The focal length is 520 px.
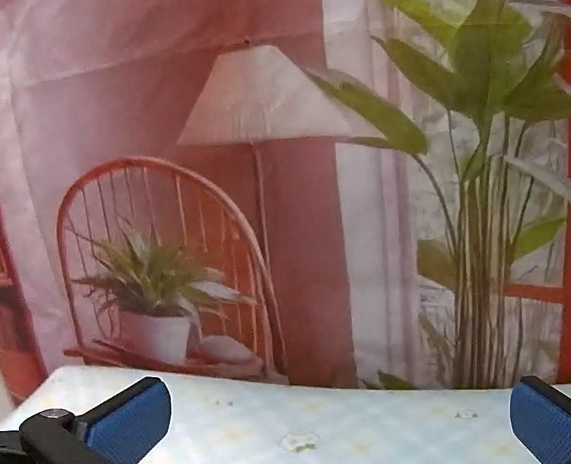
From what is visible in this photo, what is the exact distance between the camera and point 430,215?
62.6cm

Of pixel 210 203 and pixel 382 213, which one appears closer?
pixel 382 213

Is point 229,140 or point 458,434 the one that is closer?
point 458,434

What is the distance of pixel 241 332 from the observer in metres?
0.782

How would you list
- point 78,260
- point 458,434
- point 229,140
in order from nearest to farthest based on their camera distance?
point 458,434
point 229,140
point 78,260

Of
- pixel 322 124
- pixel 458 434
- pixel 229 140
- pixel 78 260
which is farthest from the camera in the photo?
pixel 78 260

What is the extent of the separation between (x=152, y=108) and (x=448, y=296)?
0.481 meters

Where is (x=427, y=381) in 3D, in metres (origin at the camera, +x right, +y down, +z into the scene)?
(0.197, 0.210, 0.694)

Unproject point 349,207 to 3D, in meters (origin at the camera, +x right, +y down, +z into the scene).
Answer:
(0.081, -0.031, 0.661)

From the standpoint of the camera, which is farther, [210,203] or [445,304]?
[210,203]

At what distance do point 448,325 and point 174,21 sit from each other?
551 mm

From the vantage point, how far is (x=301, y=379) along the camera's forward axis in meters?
0.775

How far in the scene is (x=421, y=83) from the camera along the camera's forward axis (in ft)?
1.911

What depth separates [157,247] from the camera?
788 millimetres

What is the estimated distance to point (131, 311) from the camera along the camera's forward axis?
84.7 cm

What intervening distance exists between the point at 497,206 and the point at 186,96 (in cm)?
43.1

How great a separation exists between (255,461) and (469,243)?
362 millimetres

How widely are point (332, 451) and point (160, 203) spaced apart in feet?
1.405

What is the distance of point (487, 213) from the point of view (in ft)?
1.957

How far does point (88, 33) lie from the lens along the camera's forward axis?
0.723 meters

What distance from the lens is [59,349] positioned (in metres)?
0.954

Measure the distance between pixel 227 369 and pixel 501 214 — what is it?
0.478 m

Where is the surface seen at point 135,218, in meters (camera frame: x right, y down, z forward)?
(-0.231, -0.022, 0.786)
